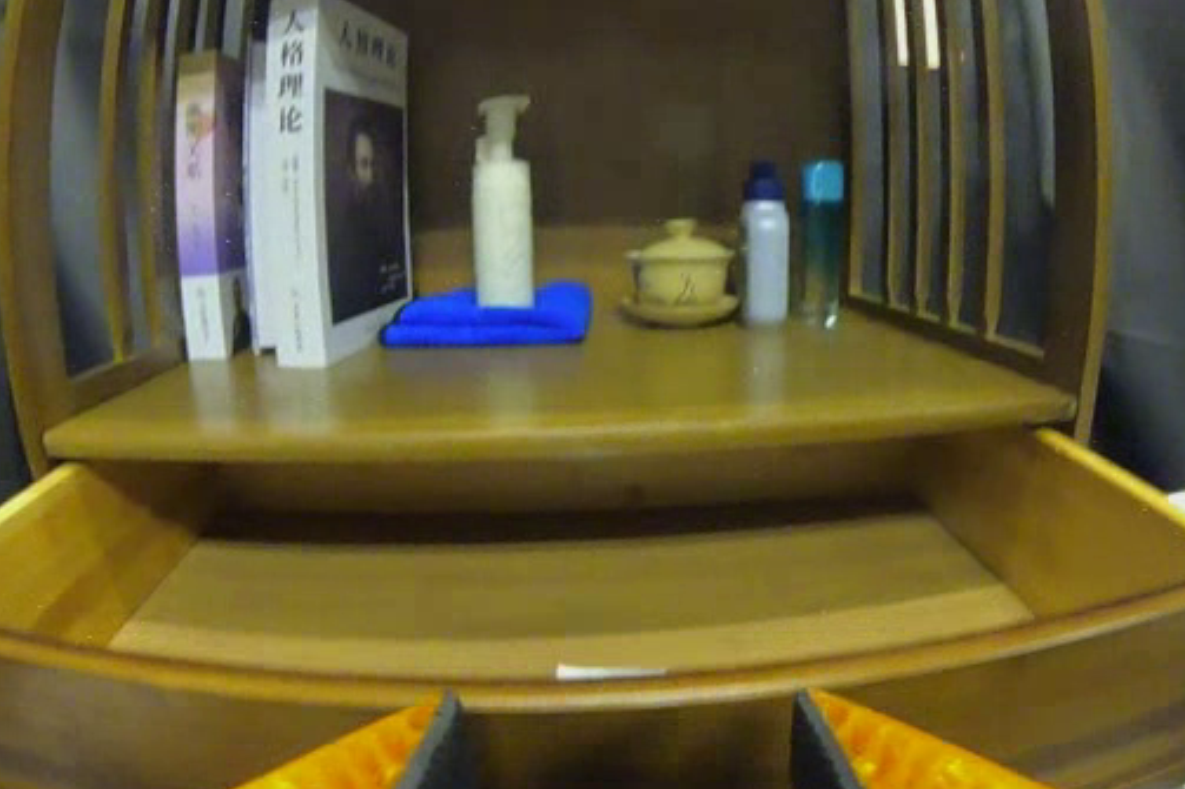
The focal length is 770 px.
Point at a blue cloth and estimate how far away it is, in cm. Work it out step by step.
Pixel: (441, 321)
Endpoints: (396, 316), (589, 311)
Span in the image = sqrt((589 - 396)**2 + (316 - 311)**2) = 193 px
Physical span ~ 13.2 cm
Distance = focal length * physical span / span in the image = 770 * 13.2 / 193 = 52.7 cm
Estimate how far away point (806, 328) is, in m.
0.56
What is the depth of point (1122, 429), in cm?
106.4
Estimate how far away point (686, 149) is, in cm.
64.3
